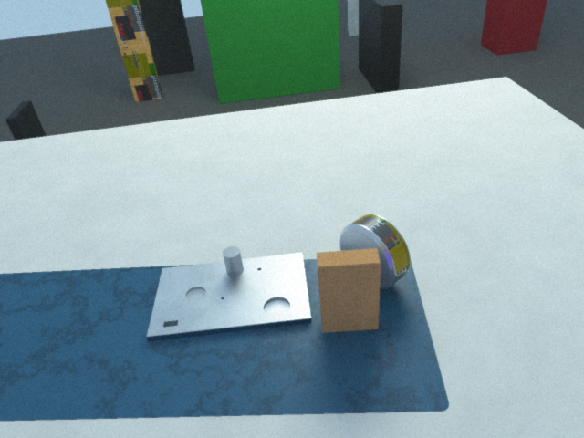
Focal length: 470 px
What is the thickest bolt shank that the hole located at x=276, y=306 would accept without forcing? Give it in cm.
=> 3.1
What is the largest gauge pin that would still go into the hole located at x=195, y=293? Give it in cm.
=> 2.4
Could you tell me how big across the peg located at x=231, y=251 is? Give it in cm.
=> 2.2
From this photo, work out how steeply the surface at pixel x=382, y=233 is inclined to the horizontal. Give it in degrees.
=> 22
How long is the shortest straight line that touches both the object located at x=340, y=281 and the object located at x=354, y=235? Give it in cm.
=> 2.3
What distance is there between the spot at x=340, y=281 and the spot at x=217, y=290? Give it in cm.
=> 17.3
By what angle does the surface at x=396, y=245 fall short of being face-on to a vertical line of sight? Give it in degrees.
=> 48
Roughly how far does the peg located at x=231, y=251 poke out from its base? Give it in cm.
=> 3.1
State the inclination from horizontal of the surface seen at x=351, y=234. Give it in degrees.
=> 90
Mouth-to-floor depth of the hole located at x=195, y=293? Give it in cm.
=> 0.3
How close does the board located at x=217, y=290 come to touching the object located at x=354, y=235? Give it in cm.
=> 5.1
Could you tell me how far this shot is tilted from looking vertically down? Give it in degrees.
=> 54
